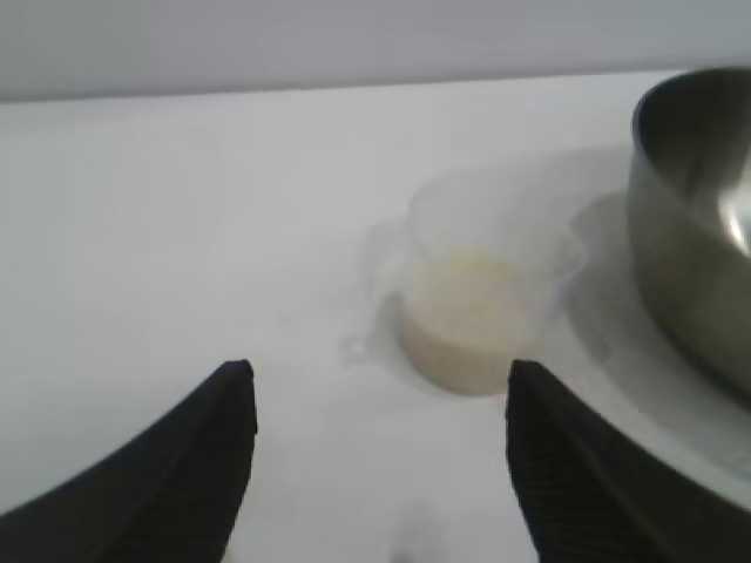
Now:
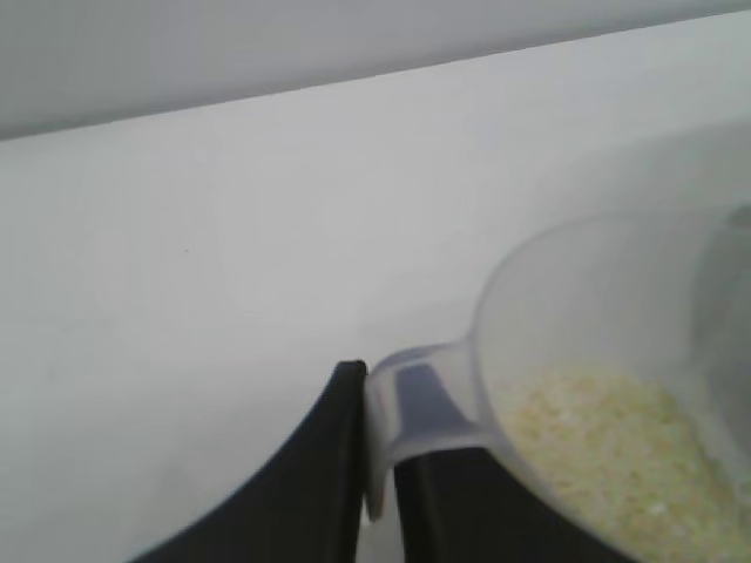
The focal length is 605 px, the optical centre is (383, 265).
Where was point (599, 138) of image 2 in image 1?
[541, 144]
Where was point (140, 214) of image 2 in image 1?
[231, 149]
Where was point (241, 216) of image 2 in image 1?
[296, 160]
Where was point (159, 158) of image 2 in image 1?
[242, 116]
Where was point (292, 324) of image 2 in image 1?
[326, 224]
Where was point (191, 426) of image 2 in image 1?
[266, 266]
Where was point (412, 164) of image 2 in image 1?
[412, 143]
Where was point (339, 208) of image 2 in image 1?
[361, 163]
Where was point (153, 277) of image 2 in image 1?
[241, 188]
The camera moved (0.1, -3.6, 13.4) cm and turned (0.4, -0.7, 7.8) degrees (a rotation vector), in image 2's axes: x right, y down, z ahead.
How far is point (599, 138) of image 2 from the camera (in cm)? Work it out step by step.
Same point in image 1: (541, 144)
Lens distortion: small
With the camera's turn undone = (541, 144) rotated by (-0.4, 0.7, -7.8) degrees = (531, 127)
Disparity in x = 531 - 599 = -68 px
Pixels from centre = 531 - 383 = 148 px
Depth = (focal length * move right - pixels from centre * move ahead) / disparity = (605 * 0.1 - 148 * 13.4) / (-68) = (60.5 - 1983.2) / (-68) = -1922.7 / (-68) = 28.3 cm
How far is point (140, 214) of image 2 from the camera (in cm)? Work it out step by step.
Same point in image 1: (231, 149)
Lens distortion: small
With the camera's turn undone = (231, 149) rotated by (-0.4, 0.7, -7.8) degrees = (225, 175)
Disparity in x = 225 - 140 = 85 px
Pixels from centre = 225 - 383 = -158 px
Depth = (focal length * move right - pixels from centre * move ahead) / disparity = (605 * 0.1 - (-158) * 13.4) / 85 = (60.5 - (-2117.2)) / 85 = 2177.7 / 85 = 25.6 cm
